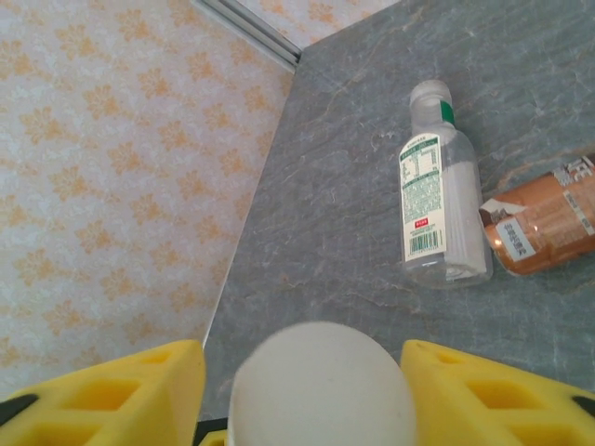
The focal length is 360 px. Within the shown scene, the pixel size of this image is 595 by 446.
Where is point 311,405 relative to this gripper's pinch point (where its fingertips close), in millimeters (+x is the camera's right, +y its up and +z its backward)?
(2, -1, 22)

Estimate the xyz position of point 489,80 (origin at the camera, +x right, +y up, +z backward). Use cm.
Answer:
(18.9, 14.1, -36.3)

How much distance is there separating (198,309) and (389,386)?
70.0 cm

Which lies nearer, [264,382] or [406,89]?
[264,382]

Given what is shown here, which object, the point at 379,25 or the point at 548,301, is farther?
the point at 379,25

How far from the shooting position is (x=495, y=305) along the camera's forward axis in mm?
293

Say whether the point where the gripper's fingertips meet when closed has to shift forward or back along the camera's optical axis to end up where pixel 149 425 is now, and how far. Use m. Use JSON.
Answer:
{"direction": "back", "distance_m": 0.030}

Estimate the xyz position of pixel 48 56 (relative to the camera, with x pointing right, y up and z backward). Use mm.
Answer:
(-382, 248, -544)

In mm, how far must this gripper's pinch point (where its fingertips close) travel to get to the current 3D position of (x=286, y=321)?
412

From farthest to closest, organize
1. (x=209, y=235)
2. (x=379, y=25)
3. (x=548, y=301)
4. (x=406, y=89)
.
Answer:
(x=209, y=235), (x=379, y=25), (x=406, y=89), (x=548, y=301)

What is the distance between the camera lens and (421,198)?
300 mm

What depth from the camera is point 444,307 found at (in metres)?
0.326

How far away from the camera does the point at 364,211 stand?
0.441m

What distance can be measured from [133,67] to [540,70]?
590mm

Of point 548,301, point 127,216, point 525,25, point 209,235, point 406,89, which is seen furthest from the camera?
point 209,235

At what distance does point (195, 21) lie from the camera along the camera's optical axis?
659mm

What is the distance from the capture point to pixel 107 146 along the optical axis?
1.975 ft

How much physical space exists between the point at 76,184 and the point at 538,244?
62.8 cm

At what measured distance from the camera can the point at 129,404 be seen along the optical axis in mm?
61

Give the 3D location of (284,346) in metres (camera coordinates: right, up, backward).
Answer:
(-0.004, -0.029, -0.083)

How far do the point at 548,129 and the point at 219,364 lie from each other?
0.543 metres

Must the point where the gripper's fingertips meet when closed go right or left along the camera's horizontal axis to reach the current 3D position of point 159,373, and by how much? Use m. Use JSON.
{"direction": "left", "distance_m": 0.028}

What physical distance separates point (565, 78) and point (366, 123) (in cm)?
23.0

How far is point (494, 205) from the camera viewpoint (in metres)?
0.264

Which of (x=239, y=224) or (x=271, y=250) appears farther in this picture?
(x=239, y=224)

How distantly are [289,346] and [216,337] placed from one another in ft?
1.927

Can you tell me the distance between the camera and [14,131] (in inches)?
20.89
